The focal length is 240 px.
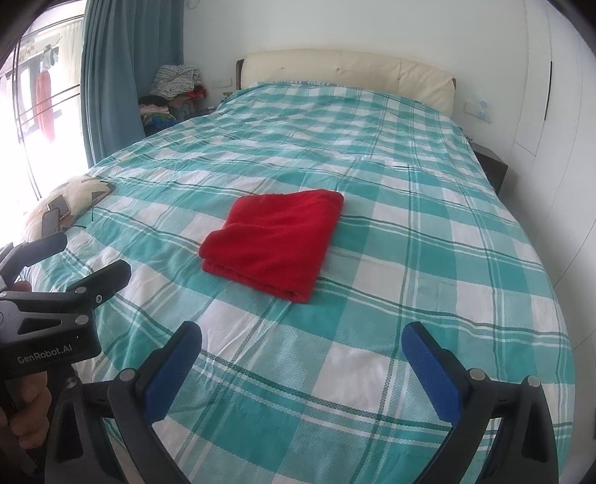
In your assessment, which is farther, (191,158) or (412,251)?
(191,158)

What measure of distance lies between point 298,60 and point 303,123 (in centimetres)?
79.2

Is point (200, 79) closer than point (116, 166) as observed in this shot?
No

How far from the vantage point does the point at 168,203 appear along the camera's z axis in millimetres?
513

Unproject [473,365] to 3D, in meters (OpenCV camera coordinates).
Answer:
(0.235, 0.161, 0.219)

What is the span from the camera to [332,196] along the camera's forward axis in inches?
18.20

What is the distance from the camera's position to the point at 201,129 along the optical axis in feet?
3.572

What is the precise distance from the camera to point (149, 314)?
283 millimetres

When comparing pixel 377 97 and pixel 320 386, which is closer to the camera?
pixel 320 386

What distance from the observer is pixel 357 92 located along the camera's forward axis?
1232 mm

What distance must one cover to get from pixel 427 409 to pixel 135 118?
93.21 inches

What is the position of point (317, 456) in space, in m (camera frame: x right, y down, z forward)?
(0.019, 0.211, 0.162)

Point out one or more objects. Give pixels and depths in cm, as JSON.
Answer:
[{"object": "dark nightstand", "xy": [489, 168], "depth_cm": 113.5}]

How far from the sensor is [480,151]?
1152mm

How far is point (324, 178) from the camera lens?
570 mm

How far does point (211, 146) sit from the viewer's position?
833 millimetres

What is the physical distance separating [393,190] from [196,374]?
550 mm

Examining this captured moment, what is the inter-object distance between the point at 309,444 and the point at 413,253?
0.336 metres
